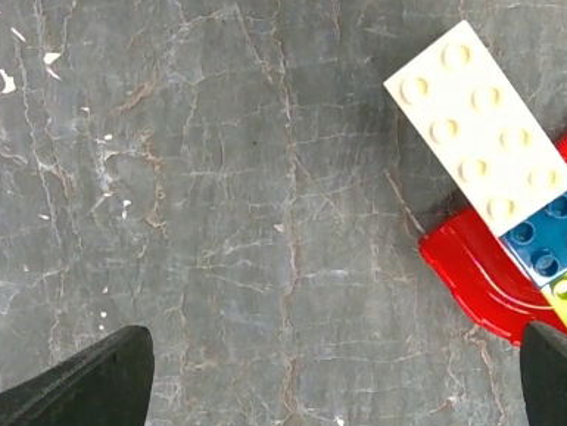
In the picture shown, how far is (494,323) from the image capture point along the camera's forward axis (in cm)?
26.6

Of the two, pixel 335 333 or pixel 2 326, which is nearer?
pixel 335 333

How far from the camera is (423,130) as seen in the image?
0.20 meters

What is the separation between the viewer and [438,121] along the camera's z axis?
200 millimetres

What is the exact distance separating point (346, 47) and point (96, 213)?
0.467 ft

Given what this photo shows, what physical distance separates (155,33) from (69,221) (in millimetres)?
100

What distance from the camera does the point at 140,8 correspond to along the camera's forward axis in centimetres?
29.0

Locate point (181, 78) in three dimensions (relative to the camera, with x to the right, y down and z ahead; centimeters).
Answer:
(-4.4, -5.9, 29.4)

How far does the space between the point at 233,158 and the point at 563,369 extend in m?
0.21

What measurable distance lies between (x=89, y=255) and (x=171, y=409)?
91 millimetres

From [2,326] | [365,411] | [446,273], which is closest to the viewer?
[446,273]

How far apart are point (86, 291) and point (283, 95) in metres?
0.14

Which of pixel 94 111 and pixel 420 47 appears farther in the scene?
pixel 94 111

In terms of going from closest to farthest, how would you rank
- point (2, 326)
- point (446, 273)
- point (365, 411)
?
point (446, 273) → point (365, 411) → point (2, 326)

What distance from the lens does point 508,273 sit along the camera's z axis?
0.856 feet

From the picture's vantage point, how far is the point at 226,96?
0.958ft

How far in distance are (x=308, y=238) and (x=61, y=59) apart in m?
0.14

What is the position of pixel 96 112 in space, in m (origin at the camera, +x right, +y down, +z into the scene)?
(-0.085, -0.045, 0.305)

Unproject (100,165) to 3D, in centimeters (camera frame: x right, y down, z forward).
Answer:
(-8.5, -2.2, 31.1)

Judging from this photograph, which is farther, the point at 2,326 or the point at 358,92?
the point at 2,326

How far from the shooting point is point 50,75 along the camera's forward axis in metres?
0.30

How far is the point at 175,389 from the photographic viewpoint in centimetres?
33.2

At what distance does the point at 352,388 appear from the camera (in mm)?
314
